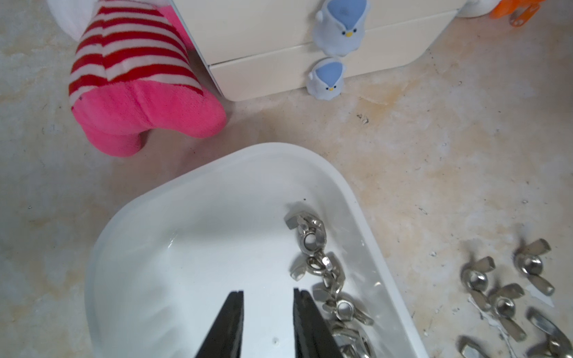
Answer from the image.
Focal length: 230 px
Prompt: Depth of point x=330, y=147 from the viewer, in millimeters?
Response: Approximately 200mm.

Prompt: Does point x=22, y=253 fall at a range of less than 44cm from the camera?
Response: Yes.

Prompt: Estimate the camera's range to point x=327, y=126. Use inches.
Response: Approximately 8.0in.

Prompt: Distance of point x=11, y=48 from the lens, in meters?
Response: Approximately 0.225m.

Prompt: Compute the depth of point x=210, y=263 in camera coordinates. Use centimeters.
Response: Approximately 18.8cm.

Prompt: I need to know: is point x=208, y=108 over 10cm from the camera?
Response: Yes.

